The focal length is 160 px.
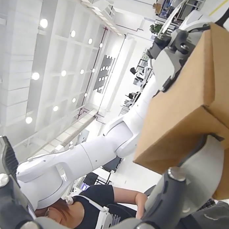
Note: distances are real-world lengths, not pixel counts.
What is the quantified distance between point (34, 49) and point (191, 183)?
16.554 ft

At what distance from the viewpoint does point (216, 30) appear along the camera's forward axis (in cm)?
11.1

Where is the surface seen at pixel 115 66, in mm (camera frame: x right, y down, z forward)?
(-26, -2019, 6845)

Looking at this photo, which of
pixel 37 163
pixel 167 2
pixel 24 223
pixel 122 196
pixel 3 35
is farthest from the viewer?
pixel 167 2

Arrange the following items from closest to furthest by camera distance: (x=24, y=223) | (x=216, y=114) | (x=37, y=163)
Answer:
(x=24, y=223) < (x=216, y=114) < (x=37, y=163)

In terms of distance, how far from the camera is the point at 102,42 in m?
6.920

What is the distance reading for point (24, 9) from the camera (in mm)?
3497

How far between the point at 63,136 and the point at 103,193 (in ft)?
19.177

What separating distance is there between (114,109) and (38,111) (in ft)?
10.444

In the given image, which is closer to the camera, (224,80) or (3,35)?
(224,80)

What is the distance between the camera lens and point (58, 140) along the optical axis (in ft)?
19.944

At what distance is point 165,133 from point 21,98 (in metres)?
4.932

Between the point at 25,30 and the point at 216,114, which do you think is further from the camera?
the point at 25,30

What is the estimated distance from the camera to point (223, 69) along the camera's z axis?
88 millimetres

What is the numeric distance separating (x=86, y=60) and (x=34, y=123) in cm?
328.6

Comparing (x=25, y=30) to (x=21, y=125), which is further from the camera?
(x=21, y=125)

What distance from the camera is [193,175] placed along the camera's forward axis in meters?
0.079

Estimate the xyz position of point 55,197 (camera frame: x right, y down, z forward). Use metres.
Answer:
(-0.157, 0.219, 0.385)

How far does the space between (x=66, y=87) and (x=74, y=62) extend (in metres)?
0.997

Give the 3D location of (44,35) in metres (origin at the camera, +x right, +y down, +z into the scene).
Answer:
(-1.978, -2.200, 4.301)

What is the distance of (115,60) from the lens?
683.9 cm

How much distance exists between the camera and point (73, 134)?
6.357m

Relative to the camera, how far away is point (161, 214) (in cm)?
6.5
